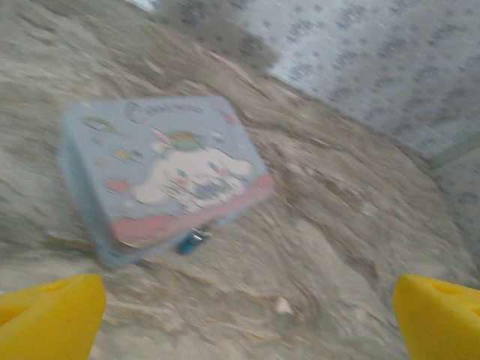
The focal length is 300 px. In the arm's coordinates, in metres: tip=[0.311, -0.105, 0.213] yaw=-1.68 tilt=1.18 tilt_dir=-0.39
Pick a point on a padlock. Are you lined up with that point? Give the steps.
Padlock: pixel (192, 241)
Spot straight below the gripper: (109, 354)
Gap right in the image ≈ 0.045 m
Gap up in the image ≈ 0.094 m
Image right, in the arm's axes = (cos(yaw), sin(yaw)) = (cos(-1.68), sin(-1.68)) = (-0.109, -0.994)
Image up, in the arm's axes = (-sin(yaw), cos(yaw)) = (0.994, -0.109)
Move = gap right × image right + gap up × image up = 0.045 × (-0.109, -0.994) + 0.094 × (0.994, -0.109) = (0.089, -0.055) m
New position = tip + move = (0.311, -0.105) + (0.089, -0.055) = (0.400, -0.160) m
Distance to move = √(0.089² + (-0.055)²) = 0.105 m
Lined up (within 0.02 m)? 0.105 ≥ 0.02, so no
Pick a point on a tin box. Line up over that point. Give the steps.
Tin box: pixel (161, 169)
Spot straight below the gripper: (109, 354)
Gap right in the image ≈ -0.009 m (as if seen from straight overhead; perspective puts the point's pixel right of the landing spot)
Gap up in the image ≈ 0.128 m
Image right, in the arm's axes = (cos(yaw), sin(yaw)) = (cos(-1.68), sin(-1.68)) = (-0.109, -0.994)
Image up, in the arm's axes = (-sin(yaw), cos(yaw)) = (0.994, -0.109)
Move = gap right × image right + gap up × image up = -0.009 × (-0.109, -0.994) + 0.128 × (0.994, -0.109) = (0.128, -0.005) m
New position = tip + move = (0.311, -0.105) + (0.128, -0.005) = (0.439, -0.110) m
Distance to move = √(0.128² + (-0.005)²) = 0.128 m
Lined up before the move (within 0.02 m)? 0.128 ≥ 0.02, so no
